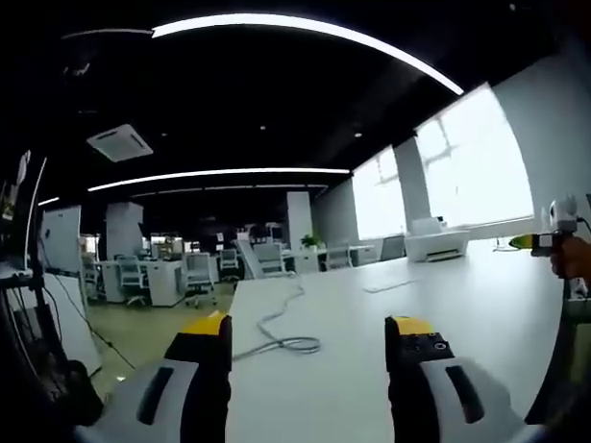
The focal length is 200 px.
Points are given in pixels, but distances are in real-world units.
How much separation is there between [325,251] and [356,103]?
7.947ft

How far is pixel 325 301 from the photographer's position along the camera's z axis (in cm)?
57.9

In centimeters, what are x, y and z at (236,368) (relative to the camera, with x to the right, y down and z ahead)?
(-9.0, 21.7, 23.3)

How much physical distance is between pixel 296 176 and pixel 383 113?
3.050m

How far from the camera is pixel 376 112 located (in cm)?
262.8

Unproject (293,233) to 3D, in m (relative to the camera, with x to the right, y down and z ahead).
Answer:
(-0.055, 0.358, 5.822)

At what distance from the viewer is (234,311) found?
0.524 meters

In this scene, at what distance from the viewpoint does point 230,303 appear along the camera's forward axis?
3.121 m

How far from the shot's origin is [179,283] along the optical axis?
3.172 meters

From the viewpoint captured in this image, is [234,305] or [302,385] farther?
[234,305]

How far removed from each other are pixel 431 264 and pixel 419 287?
1.481ft

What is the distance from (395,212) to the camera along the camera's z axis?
358.7 centimetres

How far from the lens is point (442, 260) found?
0.903m

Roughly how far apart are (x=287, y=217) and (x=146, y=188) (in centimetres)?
418.4

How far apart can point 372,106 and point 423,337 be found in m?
3.137

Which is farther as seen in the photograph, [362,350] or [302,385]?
[362,350]

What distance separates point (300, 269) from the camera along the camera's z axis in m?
3.213

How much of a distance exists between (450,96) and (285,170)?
3548mm

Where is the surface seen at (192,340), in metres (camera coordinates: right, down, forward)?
(-0.049, 0.055, 0.073)

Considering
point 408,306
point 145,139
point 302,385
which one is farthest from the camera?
point 145,139

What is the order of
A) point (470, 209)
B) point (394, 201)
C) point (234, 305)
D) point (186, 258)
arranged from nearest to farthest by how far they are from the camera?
point (234, 305) < point (470, 209) < point (186, 258) < point (394, 201)

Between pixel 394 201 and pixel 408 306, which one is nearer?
pixel 408 306

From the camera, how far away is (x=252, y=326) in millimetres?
412
